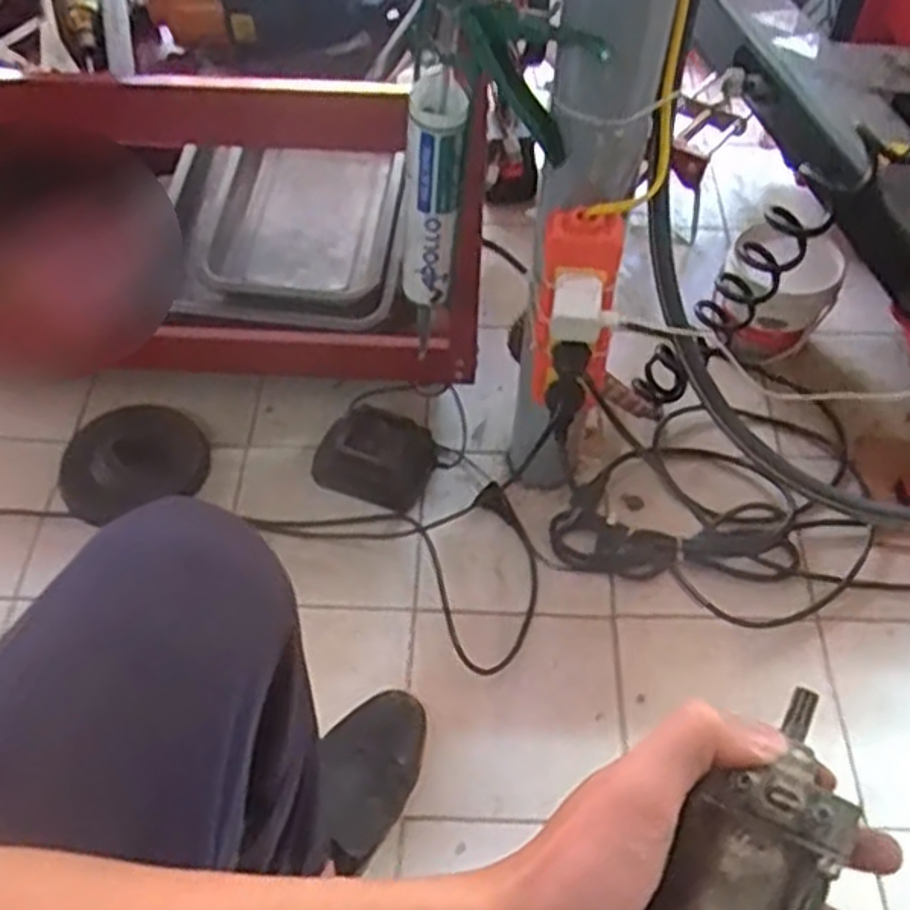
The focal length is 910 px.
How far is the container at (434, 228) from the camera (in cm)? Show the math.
Edges: (441, 63), (419, 354)
Actual span ≈ 26.5 cm
Span in pixels = √((441 - 419)² + (354 - 63)²) = 292 px
Distance from the camera = focal length × actual span / span in pixels = 910 × 26.5 / 292 = 82.6 cm
